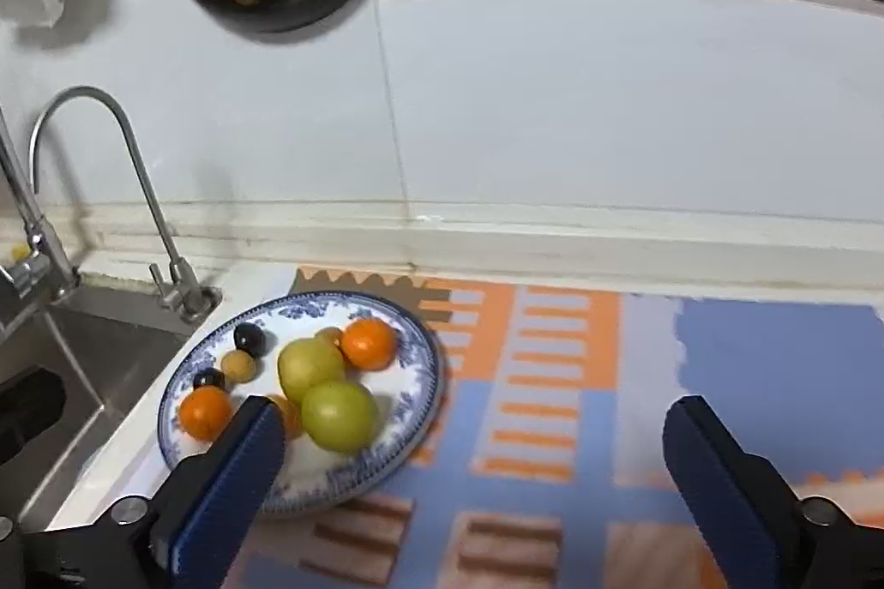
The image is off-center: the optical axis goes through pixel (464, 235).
Question: What is the camera-relative position of the curved faucet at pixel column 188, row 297, in cm, with the axes x right, y down, z forward?
Answer: [-28.6, 4.6, 47.3]

